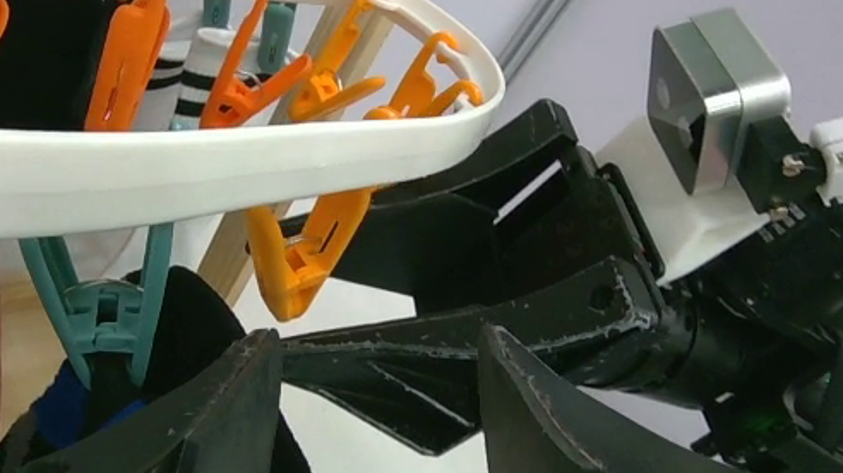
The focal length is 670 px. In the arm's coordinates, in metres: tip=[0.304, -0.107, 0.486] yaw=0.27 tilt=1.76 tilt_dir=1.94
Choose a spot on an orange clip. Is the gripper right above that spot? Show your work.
Orange clip: pixel (141, 24)
Spot straight below the gripper: below the picture
Error right in the picture ~ -0.079 m
Error up in the picture ~ 0.078 m
Picture right, in the arm's axes = (cos(yaw), sin(yaw)) = (cos(0.27), sin(0.27)) = (0.964, 0.267)
Picture up, in the arm's axes = (-sin(yaw), cos(yaw)) = (-0.267, 0.964)
Move = error right * picture right + error up * picture up = -0.079 * (0.964, 0.267) + 0.078 * (-0.267, 0.964) = (-0.097, 0.054) m
New position = tip + move = (0.304, -0.107) + (-0.097, 0.054) = (0.207, -0.053) m
Distance to move = sqrt((-0.097)**2 + 0.054**2) = 0.111 m
Lined up (within 0.02 m)? 0.111 >= 0.02, so no
